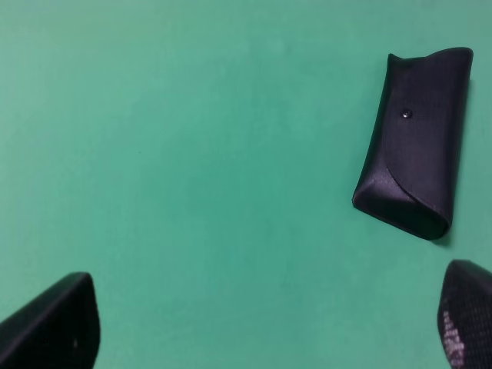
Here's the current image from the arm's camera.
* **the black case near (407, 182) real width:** 6.7 centimetres
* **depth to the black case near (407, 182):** 35.6 centimetres
